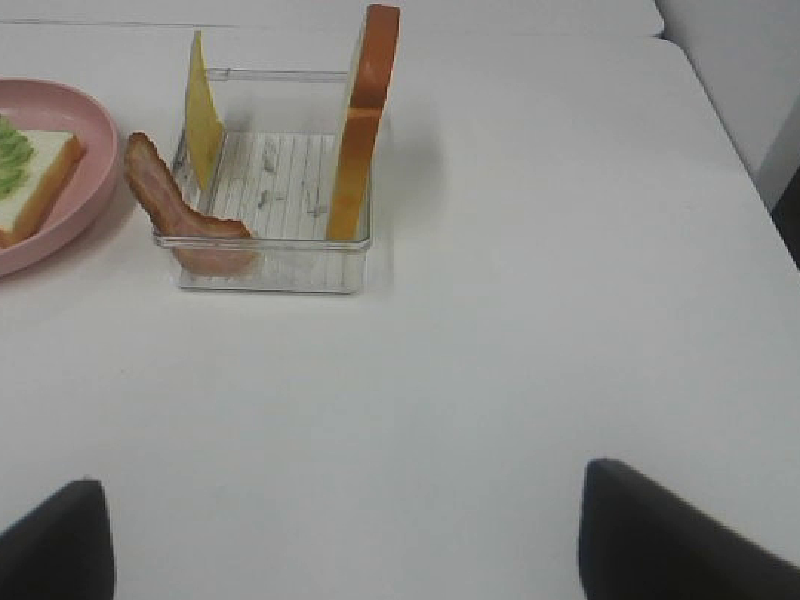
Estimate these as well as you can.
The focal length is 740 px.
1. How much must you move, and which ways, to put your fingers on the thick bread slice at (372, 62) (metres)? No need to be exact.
right by 0.03 meters, up by 0.06 meters, forward by 0.35 meters
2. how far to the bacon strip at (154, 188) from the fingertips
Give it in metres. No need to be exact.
0.35 meters
